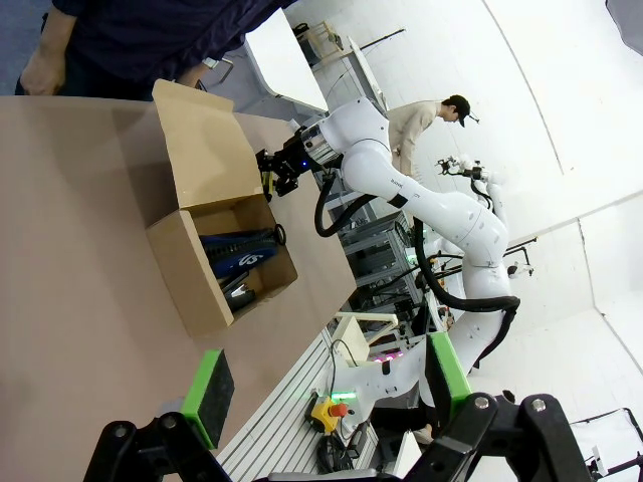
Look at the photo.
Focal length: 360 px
What's the distance to the point at (x=480, y=95) from the camera position? I need it in metres. Just the number.
3.6
Between the point at (x=267, y=298) and the point at (x=115, y=451), what's the distance? I need it in metres. Just the number.
0.5
The point at (x=417, y=40) or the point at (x=267, y=298): which one is farther away from the camera?
point at (x=417, y=40)
distance from camera to the point at (x=538, y=245)? I need it in metres. Just the number.
3.8
What's the distance between the point at (x=64, y=135) and the point at (x=417, y=40)? I need it in metres. Just the number.
4.3
